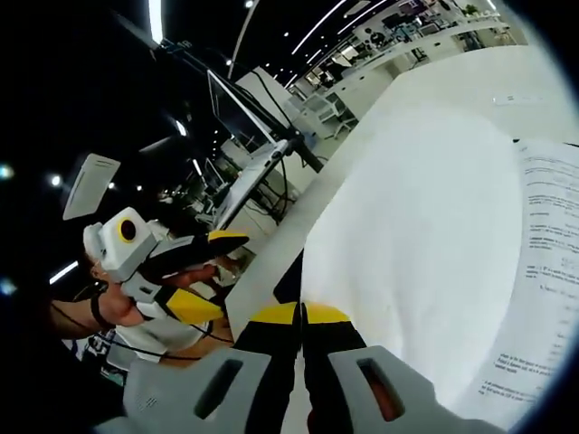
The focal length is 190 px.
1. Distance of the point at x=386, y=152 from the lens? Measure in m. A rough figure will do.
0.31 meters
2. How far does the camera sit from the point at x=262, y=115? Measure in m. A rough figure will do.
0.49 meters
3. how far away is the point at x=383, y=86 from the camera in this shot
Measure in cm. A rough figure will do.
176 centimeters
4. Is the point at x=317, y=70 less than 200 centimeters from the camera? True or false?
false
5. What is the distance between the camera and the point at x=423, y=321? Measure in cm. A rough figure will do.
11 centimeters
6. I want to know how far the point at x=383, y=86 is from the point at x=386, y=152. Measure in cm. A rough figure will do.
230 centimeters
